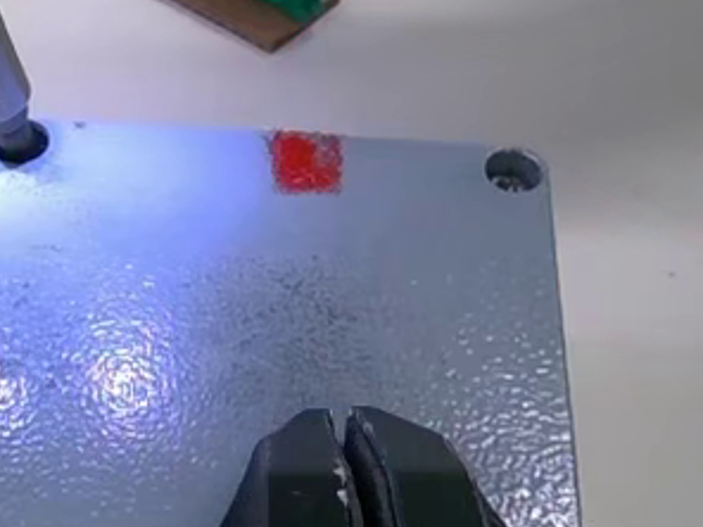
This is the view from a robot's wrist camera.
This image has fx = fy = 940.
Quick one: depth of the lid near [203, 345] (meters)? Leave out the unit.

0.105

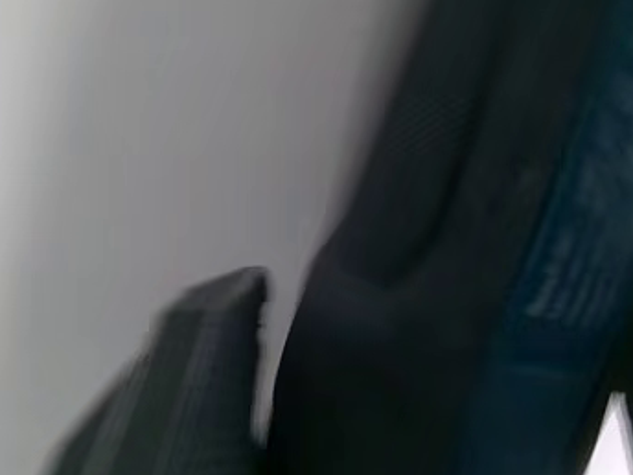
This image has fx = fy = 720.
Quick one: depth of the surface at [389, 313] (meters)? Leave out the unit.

0.074

